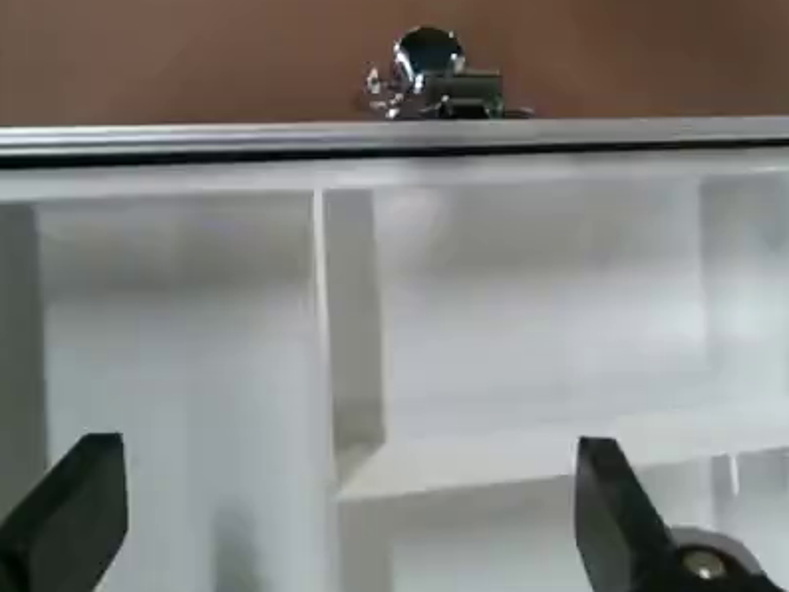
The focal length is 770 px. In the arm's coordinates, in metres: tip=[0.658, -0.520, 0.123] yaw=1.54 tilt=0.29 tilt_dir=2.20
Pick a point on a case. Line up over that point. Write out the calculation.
Case: pixel (350, 336)
Where the gripper would land: (330, 407)
Offset right in the picture ≈ 0.005 m
Offset up in the picture ≈ 0.017 m
Picture right, in the arm's axes = (cos(yaw), sin(yaw)) = (cos(1.54), sin(1.54)) = (0.031, 1.000)
Picture up, in the arm's axes = (-sin(yaw), cos(yaw)) = (-1.000, 0.031)
Move = offset right · picture right + offset up · picture up = 0.005 · (0.031, 1.000) + 0.017 · (-1.000, 0.031) = (-0.017, 0.006) m
Goal = tip + move = (0.658, -0.520) + (-0.017, 0.006) = (0.641, -0.514) m
Distance to move = √((-0.017)² + 0.006²) = 0.018 m
Lined up already (within 0.02 m)? 0.018 < 0.02, so yes
